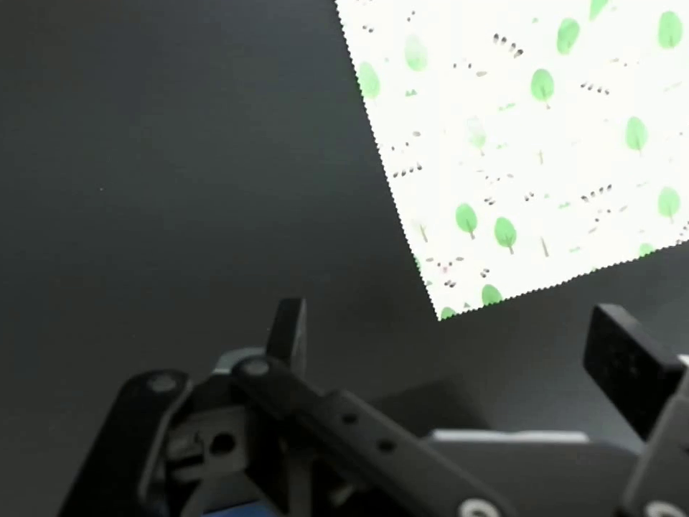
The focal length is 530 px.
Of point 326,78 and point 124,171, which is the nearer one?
point 326,78

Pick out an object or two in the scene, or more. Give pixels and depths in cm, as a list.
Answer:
- table (102, 179): 31.2 cm
- cloth (569, 143): 28.1 cm

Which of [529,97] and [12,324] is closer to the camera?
[529,97]

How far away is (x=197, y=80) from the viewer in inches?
11.25

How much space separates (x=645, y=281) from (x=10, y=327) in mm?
409

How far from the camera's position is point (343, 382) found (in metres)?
0.36

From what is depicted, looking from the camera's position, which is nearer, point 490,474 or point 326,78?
point 490,474

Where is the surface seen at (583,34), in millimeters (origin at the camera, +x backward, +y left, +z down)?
(-259, -118, -111)

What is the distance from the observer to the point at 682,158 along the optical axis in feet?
0.92

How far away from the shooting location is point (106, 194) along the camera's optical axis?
0.32 m

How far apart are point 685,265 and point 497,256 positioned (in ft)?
0.35

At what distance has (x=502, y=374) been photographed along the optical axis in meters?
0.34

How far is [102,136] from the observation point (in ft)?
0.99

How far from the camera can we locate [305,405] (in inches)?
3.79

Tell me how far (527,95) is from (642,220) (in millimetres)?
99

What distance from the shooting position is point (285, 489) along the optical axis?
101 mm

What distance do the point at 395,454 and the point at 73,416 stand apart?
1.237 ft

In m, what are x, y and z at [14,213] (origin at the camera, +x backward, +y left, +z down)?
(-0.325, 0.202, -0.027)
